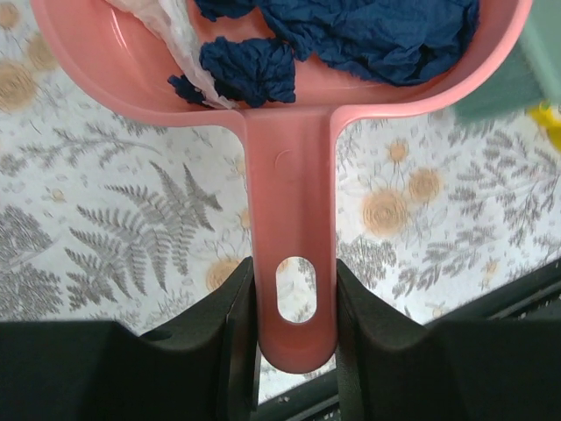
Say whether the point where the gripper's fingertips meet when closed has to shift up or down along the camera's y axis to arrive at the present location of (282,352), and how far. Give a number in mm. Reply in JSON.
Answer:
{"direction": "down", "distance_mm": 26}

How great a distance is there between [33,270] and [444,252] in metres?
0.355

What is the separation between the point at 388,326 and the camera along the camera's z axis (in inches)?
3.02

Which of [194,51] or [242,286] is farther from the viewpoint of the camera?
[194,51]

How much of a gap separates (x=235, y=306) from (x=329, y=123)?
0.056 meters

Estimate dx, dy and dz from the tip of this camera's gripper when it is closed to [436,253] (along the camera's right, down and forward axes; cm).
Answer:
(13.2, 1.8, 17.9)

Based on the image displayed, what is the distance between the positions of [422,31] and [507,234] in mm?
269

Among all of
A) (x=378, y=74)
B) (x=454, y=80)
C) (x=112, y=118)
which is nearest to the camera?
(x=454, y=80)

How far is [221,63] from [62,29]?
4.6 cm

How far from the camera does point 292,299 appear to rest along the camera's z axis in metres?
0.330

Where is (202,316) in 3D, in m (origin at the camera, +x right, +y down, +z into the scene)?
(-0.018, 0.024, 0.087)

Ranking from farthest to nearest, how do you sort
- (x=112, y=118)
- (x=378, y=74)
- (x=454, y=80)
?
(x=112, y=118)
(x=378, y=74)
(x=454, y=80)

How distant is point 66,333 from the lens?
1.38 inches

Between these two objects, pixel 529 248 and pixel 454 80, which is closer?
pixel 454 80

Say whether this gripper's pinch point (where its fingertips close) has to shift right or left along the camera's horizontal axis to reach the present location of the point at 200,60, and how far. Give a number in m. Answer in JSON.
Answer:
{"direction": "left", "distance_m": 0.034}

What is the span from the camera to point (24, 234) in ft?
1.068

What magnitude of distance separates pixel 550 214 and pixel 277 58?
0.318 metres

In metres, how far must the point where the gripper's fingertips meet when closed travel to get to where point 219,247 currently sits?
0.188

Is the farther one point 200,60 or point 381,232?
point 381,232

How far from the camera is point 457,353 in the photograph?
0.032 m

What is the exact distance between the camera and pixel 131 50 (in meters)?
0.132

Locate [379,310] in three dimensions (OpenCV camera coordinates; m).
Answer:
(0.024, 0.024, 0.088)

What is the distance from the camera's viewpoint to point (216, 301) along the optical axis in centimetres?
9.7

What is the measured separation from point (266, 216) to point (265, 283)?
0.073 ft

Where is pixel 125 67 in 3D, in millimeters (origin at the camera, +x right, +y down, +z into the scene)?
(-51, -47, 127)

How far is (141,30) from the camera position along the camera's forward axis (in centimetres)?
13.4

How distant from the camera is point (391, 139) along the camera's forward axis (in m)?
0.320
